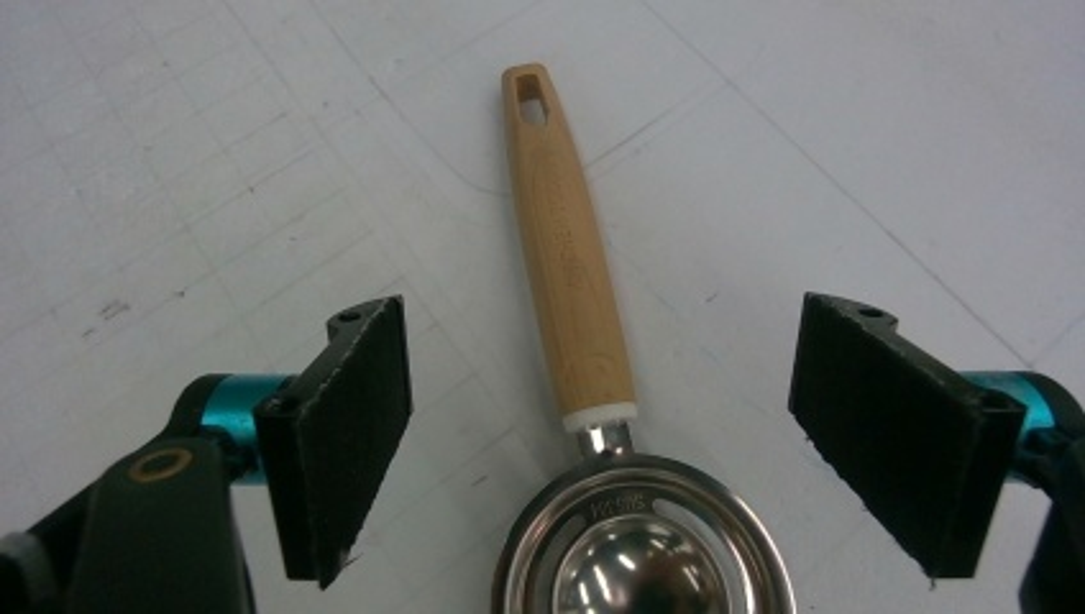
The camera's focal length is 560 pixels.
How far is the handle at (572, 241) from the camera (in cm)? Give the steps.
Real size ≈ 2.3 cm
Opposite edges: (522, 253), (599, 236)
Size in the image = √((599 - 522)² + (253 - 236)²) = 79 px
Depth = focal length × real size / size in the image = 560 × 2.3 / 79 = 16.3 cm
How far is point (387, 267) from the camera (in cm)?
17.3
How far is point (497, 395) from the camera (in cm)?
15.9
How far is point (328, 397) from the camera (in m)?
0.072
